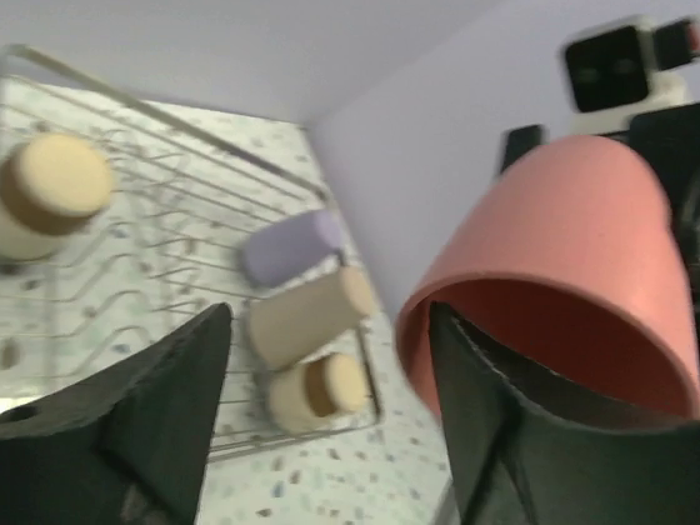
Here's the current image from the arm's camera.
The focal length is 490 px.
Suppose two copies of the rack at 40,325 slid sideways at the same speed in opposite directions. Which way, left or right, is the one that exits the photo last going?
right
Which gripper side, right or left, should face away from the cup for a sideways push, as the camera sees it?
left
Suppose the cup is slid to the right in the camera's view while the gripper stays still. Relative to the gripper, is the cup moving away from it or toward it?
away from it
